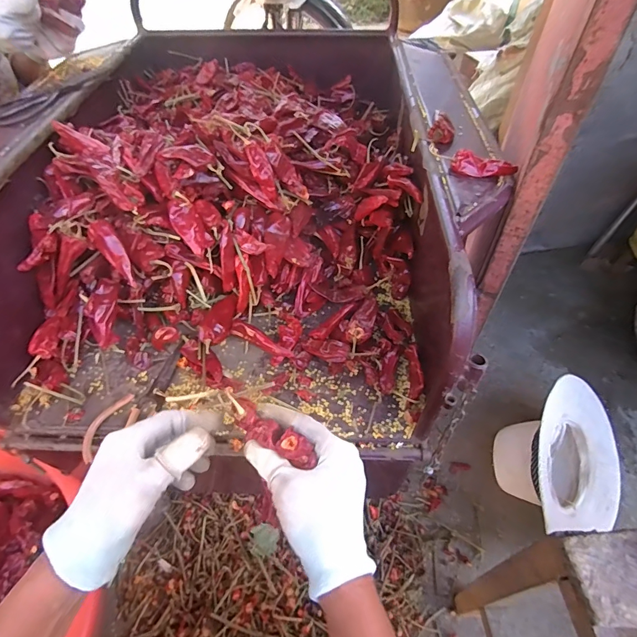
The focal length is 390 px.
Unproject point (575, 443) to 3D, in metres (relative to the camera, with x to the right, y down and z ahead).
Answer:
(0.521, 0.253, 0.798)

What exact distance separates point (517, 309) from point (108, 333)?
3.475 ft

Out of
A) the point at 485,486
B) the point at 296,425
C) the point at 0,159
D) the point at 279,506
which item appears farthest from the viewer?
the point at 485,486

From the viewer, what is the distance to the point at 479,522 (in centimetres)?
76.6

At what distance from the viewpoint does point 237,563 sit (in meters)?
0.665

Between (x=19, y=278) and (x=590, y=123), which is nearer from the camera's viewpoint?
(x=19, y=278)

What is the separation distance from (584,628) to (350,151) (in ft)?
2.066

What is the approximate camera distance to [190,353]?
53.9 centimetres

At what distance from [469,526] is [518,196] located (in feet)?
2.091

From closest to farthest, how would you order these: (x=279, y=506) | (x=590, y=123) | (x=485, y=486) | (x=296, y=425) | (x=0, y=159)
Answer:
(x=279, y=506), (x=296, y=425), (x=0, y=159), (x=485, y=486), (x=590, y=123)

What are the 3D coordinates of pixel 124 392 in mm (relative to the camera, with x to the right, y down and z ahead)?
(-256, 98, 520)

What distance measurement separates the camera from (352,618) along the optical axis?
25.7cm

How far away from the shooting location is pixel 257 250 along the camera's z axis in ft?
1.793

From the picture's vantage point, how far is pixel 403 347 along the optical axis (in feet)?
1.752

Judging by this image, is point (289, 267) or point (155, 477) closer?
point (155, 477)

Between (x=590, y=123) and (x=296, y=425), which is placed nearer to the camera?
(x=296, y=425)

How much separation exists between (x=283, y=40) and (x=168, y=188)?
21.27 inches

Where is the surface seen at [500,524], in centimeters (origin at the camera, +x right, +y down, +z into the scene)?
(35.2, 39.9, 76.0)

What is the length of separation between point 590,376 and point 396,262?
2.275ft

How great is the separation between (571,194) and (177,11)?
79.40 inches

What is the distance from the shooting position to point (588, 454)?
781mm

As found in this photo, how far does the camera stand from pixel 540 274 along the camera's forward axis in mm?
1245

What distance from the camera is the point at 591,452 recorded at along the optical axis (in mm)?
783
